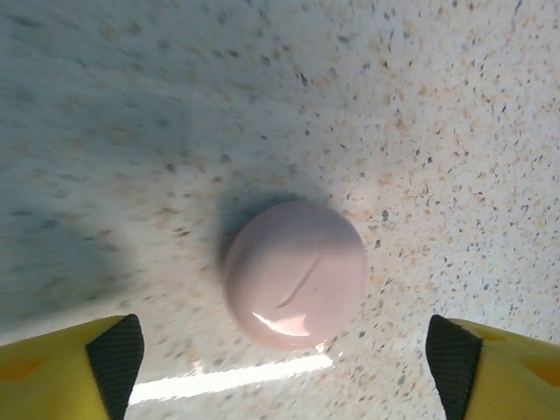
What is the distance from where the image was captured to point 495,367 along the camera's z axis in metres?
0.066

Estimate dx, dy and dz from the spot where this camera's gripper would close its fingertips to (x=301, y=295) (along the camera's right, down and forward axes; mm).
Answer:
(5, -8, 13)

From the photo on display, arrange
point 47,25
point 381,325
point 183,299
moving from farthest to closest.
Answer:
point 381,325
point 183,299
point 47,25

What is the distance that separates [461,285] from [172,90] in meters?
0.152

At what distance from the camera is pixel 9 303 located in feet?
0.306

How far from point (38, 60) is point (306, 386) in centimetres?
14.2

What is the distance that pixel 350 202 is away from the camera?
0.421 ft

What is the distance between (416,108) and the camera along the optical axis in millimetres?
131

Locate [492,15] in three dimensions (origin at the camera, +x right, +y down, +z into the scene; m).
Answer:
(0.085, -0.078, 0.135)

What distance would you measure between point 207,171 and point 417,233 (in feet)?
0.303

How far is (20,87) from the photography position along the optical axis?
0.084m

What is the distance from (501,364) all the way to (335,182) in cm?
7.4

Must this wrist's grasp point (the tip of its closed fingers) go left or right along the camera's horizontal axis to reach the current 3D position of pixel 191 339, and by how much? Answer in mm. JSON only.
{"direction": "left", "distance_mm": 32}

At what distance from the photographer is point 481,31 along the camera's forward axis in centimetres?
13.5

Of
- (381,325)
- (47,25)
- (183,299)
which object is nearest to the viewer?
(47,25)

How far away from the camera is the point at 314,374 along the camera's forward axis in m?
0.140

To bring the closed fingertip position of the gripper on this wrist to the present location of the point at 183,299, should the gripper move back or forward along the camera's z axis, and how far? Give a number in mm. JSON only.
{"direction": "forward", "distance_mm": 19}

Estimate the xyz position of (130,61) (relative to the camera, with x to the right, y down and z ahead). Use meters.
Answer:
(-0.041, -0.040, 0.092)

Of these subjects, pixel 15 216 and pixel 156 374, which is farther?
pixel 156 374

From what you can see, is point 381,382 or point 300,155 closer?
point 300,155

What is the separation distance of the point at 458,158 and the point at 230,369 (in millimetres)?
125

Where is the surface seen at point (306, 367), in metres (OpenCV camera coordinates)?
(0.011, 0.064, 0.137)

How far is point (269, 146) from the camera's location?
0.112m

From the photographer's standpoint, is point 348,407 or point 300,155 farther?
point 348,407

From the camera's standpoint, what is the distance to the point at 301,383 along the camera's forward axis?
0.453 ft

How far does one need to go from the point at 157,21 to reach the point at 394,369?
0.166 metres

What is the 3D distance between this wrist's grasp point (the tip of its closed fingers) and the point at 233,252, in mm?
29
